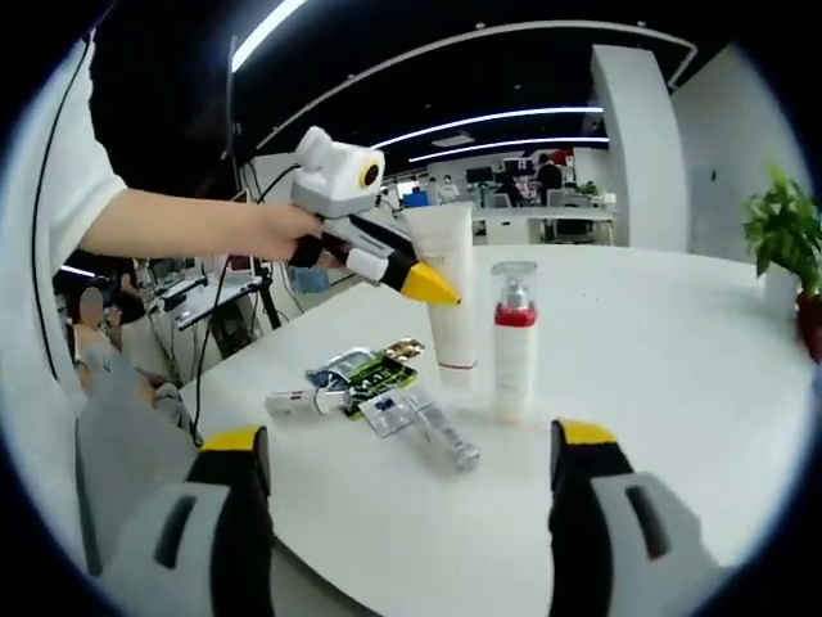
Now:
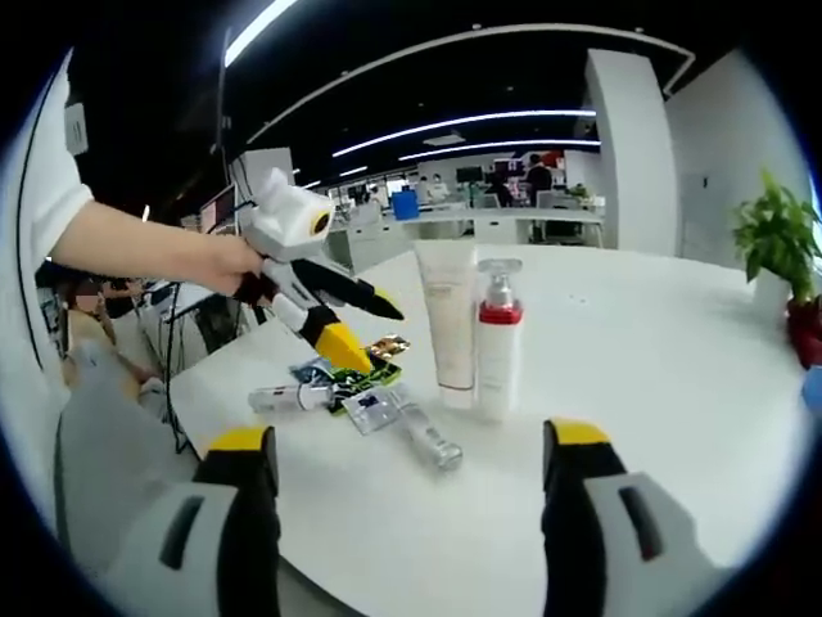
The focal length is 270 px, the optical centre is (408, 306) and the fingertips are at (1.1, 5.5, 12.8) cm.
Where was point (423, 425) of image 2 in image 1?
[440, 426]
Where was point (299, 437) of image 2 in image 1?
[315, 441]
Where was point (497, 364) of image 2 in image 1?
[513, 366]
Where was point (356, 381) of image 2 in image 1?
[372, 384]
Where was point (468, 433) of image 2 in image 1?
[484, 433]
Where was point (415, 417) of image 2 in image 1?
[432, 418]
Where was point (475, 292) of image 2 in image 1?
[491, 295]
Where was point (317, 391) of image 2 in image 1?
[334, 395]
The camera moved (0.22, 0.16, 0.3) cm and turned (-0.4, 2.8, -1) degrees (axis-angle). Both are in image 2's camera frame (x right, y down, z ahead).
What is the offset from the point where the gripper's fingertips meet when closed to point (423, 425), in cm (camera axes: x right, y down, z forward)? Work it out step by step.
Same point in image 1: (440, 426)
Lens distortion: small
With the camera's turn undone = (440, 426) rotated by (0.4, -2.8, 1) degrees = (425, 424)
Shift in x = 425 - 423 = 2 px, too small to triangulate
Depth by eye ≈ 23.7 cm
Right of the camera ≈ 1.4 cm
Down from the camera ≈ 11.1 cm
From the fingertips = (right, down, depth) - fingertips = (1.4, 11.1, 23.7) - (1.1, 5.5, 12.8) = (0.3, 5.6, 10.9) cm
Between the fingers? no
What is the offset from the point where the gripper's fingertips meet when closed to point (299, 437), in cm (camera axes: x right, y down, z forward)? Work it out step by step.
Same point in image 1: (315, 441)
Lens distortion: too large to triangulate
Depth by eye ≈ 27.2 cm
Right of the camera ≈ -12.7 cm
Down from the camera ≈ 15.4 cm
From the fingertips = (right, down, depth) - fingertips = (-12.7, 15.4, 27.2) - (1.1, 5.5, 12.8) = (-13.8, 9.9, 14.4) cm
Between the fingers? no
